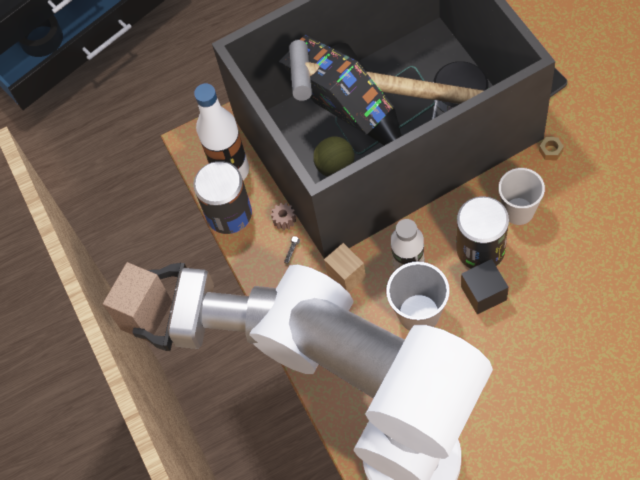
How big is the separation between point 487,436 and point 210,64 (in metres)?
1.649

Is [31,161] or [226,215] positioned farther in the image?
[31,161]

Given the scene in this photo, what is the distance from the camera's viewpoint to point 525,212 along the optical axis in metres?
1.774

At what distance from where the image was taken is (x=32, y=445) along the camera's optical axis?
268.3cm

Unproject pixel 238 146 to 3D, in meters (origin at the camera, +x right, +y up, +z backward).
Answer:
(-0.125, 0.143, -1.828)

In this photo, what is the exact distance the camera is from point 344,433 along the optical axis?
5.627 ft

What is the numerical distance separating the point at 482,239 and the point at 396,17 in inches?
17.34

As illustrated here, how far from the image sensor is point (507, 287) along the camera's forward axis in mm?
1733

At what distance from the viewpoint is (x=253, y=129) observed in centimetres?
181.7

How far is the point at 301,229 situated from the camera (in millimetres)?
1860

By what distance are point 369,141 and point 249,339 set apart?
0.418 m

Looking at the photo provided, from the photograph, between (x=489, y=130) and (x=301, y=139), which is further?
(x=301, y=139)

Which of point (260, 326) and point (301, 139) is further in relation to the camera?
point (301, 139)

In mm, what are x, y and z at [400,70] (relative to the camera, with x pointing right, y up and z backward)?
(133, 279, -1964)

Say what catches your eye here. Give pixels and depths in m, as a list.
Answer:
- cube (484, 286): 1.737 m
- cup (521, 194): 1.835 m

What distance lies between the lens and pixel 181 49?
310.5 cm

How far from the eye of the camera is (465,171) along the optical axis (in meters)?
1.833

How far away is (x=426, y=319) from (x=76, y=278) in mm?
494
